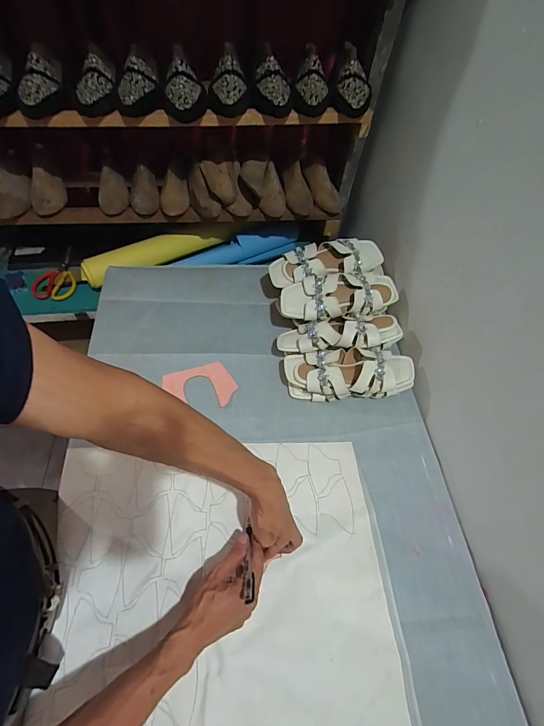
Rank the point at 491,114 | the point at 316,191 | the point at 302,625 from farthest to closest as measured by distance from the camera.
the point at 316,191 → the point at 491,114 → the point at 302,625

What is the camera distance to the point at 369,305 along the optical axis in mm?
736

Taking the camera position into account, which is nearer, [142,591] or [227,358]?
[142,591]

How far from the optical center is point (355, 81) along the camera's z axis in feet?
2.48

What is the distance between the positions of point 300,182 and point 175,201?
0.34 m

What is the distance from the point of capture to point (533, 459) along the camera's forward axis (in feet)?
1.96

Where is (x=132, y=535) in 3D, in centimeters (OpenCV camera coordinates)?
(-22.6, 28.0, 56.3)

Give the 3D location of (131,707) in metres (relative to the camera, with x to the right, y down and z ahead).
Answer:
(-0.139, 0.338, 0.341)

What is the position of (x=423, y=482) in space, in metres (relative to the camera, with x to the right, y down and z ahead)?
(0.280, 0.221, 0.643)

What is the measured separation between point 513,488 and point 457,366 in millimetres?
236

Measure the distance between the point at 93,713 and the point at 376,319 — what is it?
70.9 centimetres

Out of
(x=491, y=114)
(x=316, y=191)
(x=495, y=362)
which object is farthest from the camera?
(x=316, y=191)

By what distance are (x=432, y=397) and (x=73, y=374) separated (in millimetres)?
658

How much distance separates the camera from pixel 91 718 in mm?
324

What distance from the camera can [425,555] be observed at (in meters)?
0.58

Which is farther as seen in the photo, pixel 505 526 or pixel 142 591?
pixel 505 526

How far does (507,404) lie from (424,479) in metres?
0.21

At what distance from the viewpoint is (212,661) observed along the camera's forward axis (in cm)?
48.8

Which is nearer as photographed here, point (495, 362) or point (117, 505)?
point (117, 505)

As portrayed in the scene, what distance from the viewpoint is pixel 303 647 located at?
499 mm

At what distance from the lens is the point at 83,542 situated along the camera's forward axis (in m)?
0.55

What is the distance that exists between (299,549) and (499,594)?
12.37 inches

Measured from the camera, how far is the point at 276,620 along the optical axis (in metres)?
0.52
